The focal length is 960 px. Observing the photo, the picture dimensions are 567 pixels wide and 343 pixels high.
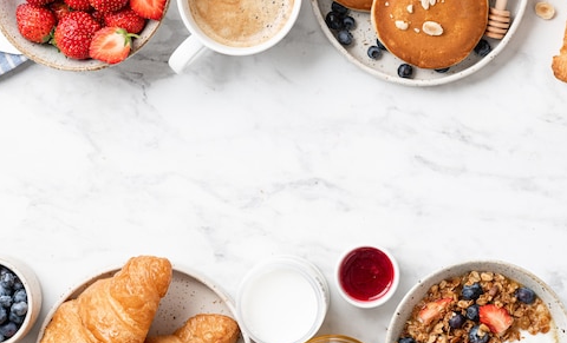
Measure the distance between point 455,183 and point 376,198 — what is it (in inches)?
8.3

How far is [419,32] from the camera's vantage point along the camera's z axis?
2.39 meters

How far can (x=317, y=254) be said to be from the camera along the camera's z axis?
2.53 meters

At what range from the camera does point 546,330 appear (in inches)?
92.4

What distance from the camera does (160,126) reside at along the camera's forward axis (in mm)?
2559

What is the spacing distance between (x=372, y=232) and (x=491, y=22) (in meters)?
0.62

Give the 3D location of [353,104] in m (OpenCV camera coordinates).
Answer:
(0.18, -0.18, 2.52)

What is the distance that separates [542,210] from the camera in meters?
2.49

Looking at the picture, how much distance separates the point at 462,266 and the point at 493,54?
533mm

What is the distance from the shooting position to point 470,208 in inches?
98.6

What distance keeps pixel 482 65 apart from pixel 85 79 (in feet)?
3.40

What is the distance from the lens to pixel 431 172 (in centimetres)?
251

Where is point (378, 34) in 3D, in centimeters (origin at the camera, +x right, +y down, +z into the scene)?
(24, -34, 240)

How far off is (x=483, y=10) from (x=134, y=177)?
39.5 inches

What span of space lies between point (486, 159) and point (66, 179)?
1.11m

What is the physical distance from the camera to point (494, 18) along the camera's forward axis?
240 centimetres

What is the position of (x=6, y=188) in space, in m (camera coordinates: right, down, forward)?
(-0.74, 0.04, 2.60)

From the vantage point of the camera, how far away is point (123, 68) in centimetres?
255
